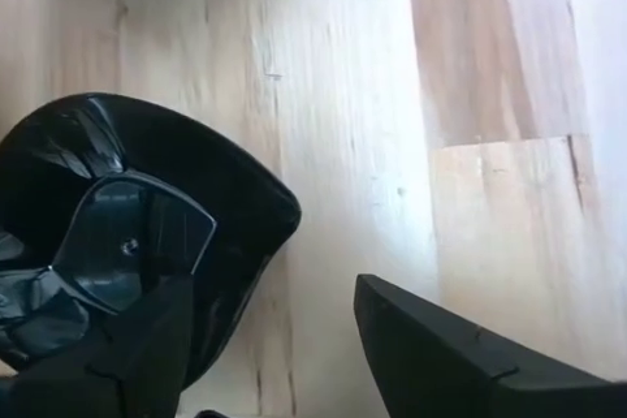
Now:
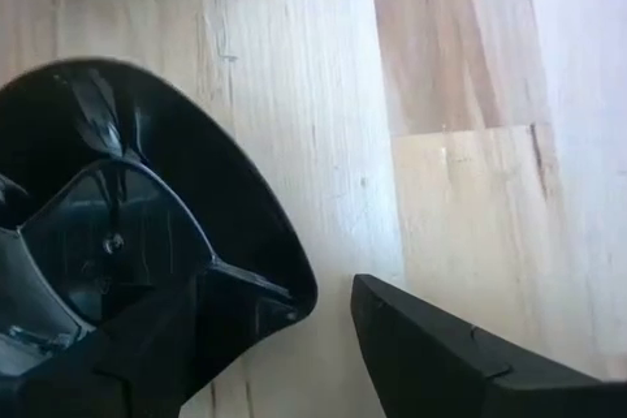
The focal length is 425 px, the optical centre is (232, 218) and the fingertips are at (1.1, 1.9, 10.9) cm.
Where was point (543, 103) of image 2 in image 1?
[580, 115]
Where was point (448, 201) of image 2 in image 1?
[482, 209]
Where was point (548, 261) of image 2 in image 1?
[582, 268]
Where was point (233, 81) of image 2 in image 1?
[278, 97]
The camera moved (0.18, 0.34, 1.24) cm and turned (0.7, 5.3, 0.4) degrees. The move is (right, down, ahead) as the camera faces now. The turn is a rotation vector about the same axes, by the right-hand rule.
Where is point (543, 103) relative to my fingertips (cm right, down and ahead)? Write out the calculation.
Match in image 1: (580, 115)
Lens distortion: small
Corrected for the turn = (580, 115) rotated by (-0.7, -5.3, -0.4) degrees = (517, 125)
Parallax in x = 517 − 543 = -26 px
Pixels from centre = 517 − 232 = 285 px
Depth = (focal length × move right − pixels from centre × move ahead) / parallax = (425 × 0.18 − 285 × 1.24) / (-26) = (76.5 − 353.4) / (-26) = -276.9 / (-26) = 10.6 cm
Right of the camera = (x − centre x) × depth / focal length = (543 − 232) × 10.6 / 425 = 7.8 cm
Down from the camera = (y − centre y) × depth / focal length = (103 − 218) × 10.6 / 425 = -2.9 cm
From the fingertips = (right, down, depth) − fingertips = (7.8, -2.9, 10.6) − (1.1, 1.9, 10.9) = (6.7, -4.8, -0.3) cm
Between the fingers? no
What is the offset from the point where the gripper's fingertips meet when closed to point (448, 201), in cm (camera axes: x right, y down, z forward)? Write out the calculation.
Match in image 1: (482, 209)
Lens distortion: small
Corrected for the turn = (482, 209) rotated by (-0.7, -5.3, -0.4) degrees = (432, 213)
Parallax in x = 432 − 448 = -16 px
Pixels from centre = 432 − 232 = 200 px
Depth = (focal length × move right − pixels from centre × move ahead) / parallax = (425 × 0.18 − 200 × 1.24) / (-16) = (76.5 − 248) / (-16) = -171.5 / (-16) = 10.7 cm
Right of the camera = (x − centre x) × depth / focal length = (448 − 232) × 10.7 / 425 = 5.4 cm
Down from the camera = (y − centre y) × depth / focal length = (201 − 218) × 10.7 / 425 = -0.4 cm
From the fingertips = (right, down, depth) − fingertips = (5.4, -0.4, 10.7) − (1.1, 1.9, 10.9) = (4.3, -2.3, -0.2) cm
Between the fingers? no
